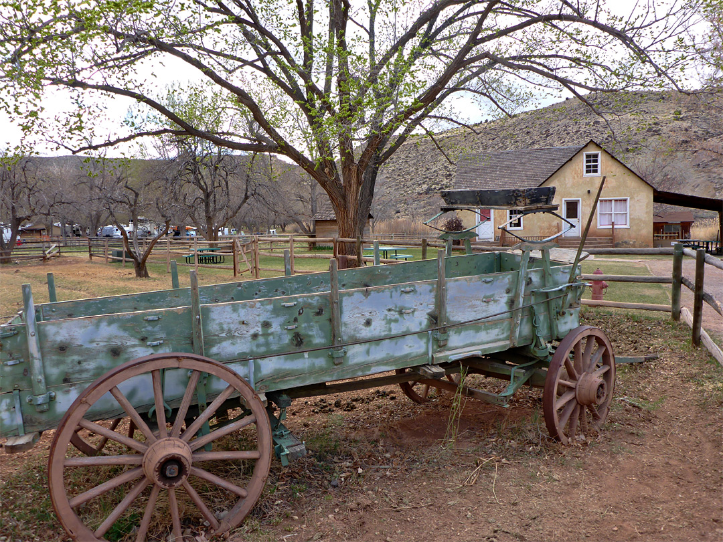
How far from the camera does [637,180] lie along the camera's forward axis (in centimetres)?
2425

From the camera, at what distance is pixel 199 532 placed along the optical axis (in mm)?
2852

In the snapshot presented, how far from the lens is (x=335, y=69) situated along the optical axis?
10.4 metres

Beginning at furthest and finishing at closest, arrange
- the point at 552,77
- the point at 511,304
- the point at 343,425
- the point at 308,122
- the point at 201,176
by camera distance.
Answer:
1. the point at 201,176
2. the point at 308,122
3. the point at 552,77
4. the point at 343,425
5. the point at 511,304

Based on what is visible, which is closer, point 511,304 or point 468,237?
point 511,304

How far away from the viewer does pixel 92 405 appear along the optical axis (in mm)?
2506

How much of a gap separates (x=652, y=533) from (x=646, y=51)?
9.37 metres

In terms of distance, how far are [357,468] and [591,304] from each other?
18.4 ft

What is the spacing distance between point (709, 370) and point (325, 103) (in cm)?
851

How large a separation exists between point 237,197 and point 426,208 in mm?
25611

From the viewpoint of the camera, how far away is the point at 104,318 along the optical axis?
8.71 feet

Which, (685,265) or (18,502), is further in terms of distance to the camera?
(685,265)

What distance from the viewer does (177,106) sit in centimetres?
1852

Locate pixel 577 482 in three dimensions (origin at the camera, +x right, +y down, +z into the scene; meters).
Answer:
(1.51, 1.48, 3.42)

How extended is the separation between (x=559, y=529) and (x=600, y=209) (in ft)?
82.6

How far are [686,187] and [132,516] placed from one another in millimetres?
55272

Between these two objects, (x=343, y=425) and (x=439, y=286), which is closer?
(x=439, y=286)

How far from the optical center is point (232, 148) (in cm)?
1120

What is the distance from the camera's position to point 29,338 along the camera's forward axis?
2471 millimetres

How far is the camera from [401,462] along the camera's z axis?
151 inches

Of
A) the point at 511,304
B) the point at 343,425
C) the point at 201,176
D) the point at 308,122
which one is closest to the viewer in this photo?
the point at 511,304

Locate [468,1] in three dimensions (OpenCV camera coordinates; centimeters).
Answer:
(231, -580, 1048)

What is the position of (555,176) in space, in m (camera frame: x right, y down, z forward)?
(10.41, -5.07, 26.16)
